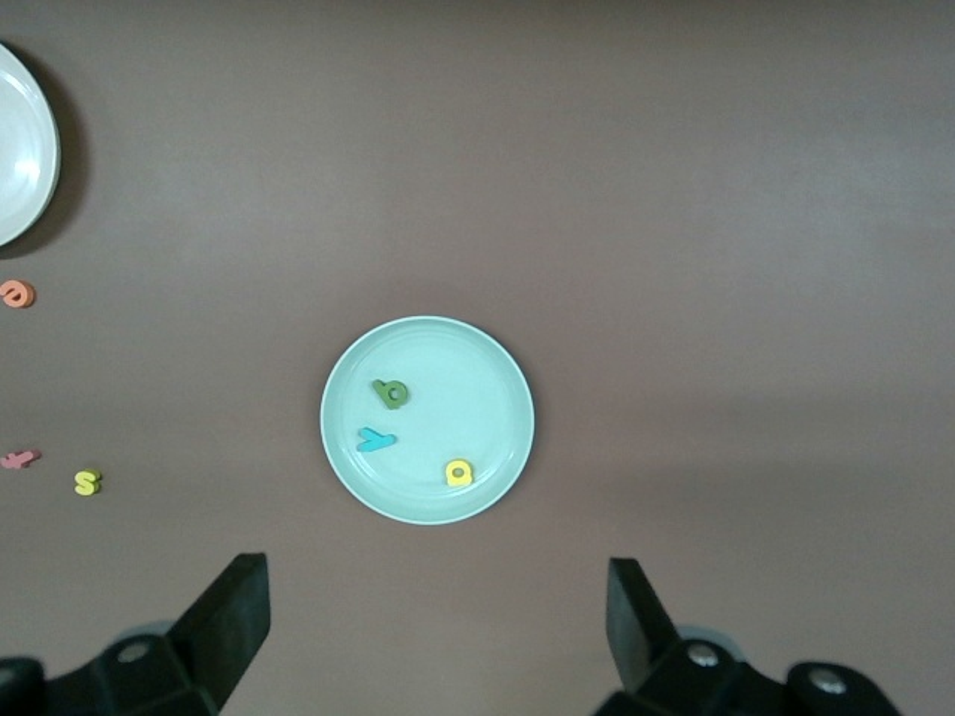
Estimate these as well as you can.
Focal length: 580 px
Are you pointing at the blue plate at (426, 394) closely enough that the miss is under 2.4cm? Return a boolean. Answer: false
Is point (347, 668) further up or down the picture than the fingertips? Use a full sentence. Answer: In the picture, point (347, 668) appears further down.
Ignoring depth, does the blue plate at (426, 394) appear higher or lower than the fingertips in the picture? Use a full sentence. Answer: The blue plate at (426, 394) is higher in the picture.
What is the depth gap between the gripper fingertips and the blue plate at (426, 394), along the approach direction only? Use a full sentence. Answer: Along the gripper's pointing direction, the blue plate at (426, 394) lies ahead of the fingertips by 38.9cm.
